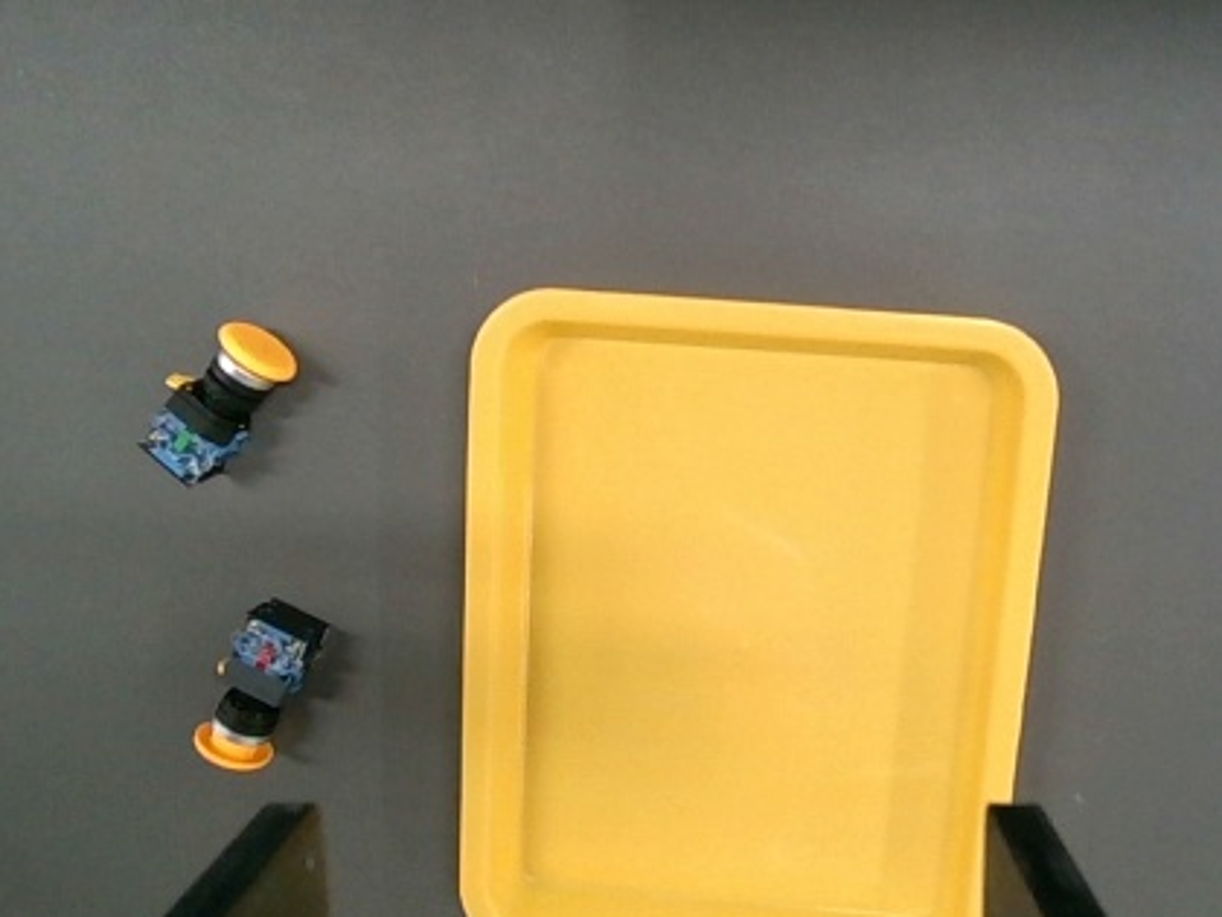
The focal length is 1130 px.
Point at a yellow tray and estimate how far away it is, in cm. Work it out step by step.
Pixel: (752, 516)
Endpoints: (465, 621), (1025, 661)
Size in pixels = √((1025 − 465)² + (661 − 621)²) = 561 px
Actual size ≈ 26.4 cm
Depth = focal length × actual size / size in pixels = 1130 × 26.4 / 561 = 53.2 cm
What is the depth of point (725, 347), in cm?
53.2
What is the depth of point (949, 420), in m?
0.534
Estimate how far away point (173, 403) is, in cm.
53.0
